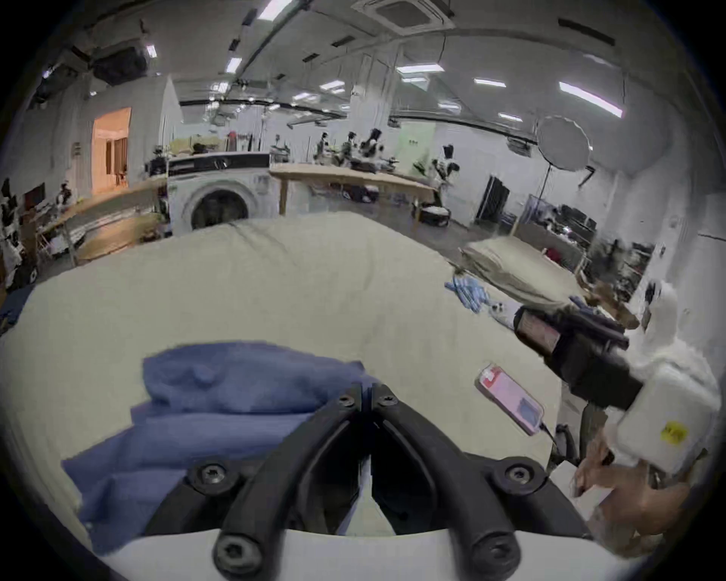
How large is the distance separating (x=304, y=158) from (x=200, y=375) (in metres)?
8.063

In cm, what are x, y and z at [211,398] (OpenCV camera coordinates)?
(-18.4, 13.0, 19.9)

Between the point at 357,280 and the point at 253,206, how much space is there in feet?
3.160

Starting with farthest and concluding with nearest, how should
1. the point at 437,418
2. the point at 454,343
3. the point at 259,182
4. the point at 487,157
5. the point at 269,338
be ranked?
the point at 487,157, the point at 259,182, the point at 454,343, the point at 269,338, the point at 437,418

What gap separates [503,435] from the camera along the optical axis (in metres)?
0.249

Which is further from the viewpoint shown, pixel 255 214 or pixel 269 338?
pixel 255 214

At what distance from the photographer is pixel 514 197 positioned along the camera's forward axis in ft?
15.485

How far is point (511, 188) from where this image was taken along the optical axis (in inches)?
186.31

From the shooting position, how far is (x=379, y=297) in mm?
493

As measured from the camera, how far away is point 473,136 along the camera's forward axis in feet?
16.973

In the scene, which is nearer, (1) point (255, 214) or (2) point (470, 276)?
(2) point (470, 276)

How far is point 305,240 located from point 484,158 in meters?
5.289

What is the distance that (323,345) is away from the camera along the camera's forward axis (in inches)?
13.57

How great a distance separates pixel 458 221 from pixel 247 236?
4576 millimetres

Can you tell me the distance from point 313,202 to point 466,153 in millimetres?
3588

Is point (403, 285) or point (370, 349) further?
point (403, 285)

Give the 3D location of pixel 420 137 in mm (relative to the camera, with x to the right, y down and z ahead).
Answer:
(1293, -3470, 3953)

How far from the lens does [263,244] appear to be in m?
0.597

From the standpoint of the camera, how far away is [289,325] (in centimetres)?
36.4

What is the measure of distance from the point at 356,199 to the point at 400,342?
4.053m

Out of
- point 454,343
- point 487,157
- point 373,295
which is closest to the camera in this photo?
point 454,343

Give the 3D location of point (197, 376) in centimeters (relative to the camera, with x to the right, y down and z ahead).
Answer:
(-21.6, 11.1, 21.3)

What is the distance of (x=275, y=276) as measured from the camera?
47.7cm
